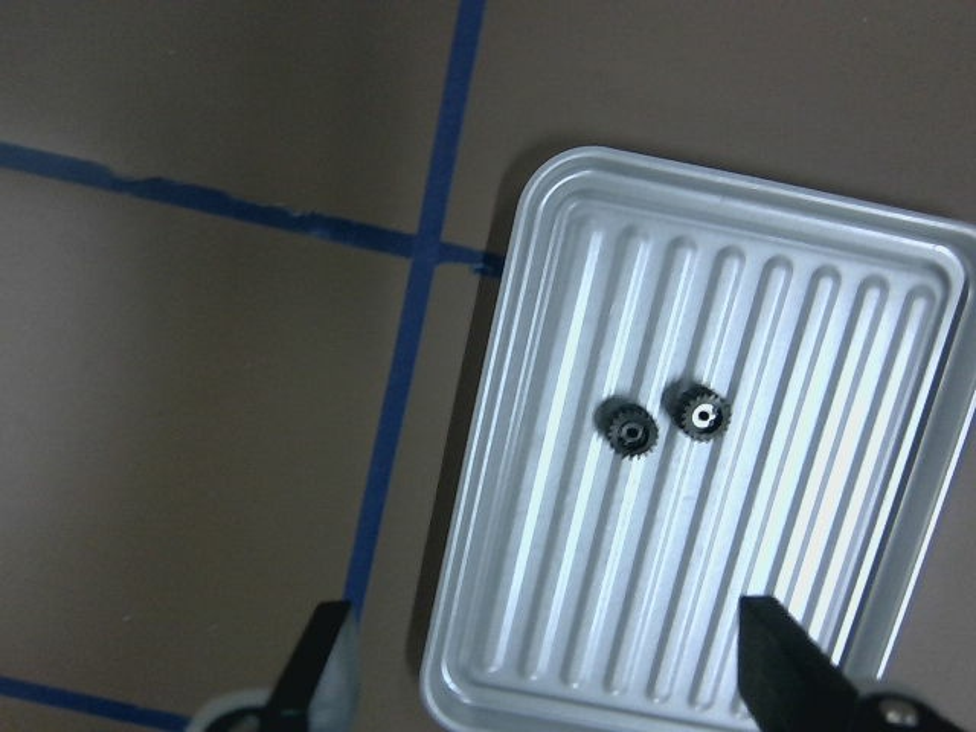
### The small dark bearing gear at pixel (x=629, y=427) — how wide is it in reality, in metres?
0.020m.

